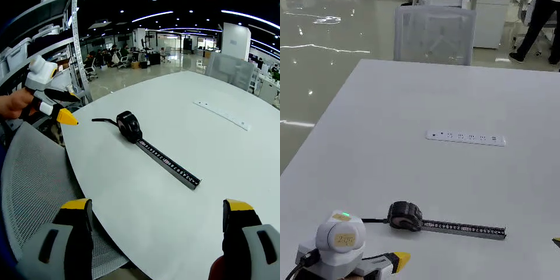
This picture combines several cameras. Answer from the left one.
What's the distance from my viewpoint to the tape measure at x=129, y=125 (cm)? 35.9 centimetres
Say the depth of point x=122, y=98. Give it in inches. 25.2 inches
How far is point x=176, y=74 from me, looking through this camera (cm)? 90.8 centimetres
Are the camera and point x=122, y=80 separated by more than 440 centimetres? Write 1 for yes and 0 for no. 0
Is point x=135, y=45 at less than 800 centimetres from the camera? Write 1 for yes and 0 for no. 1
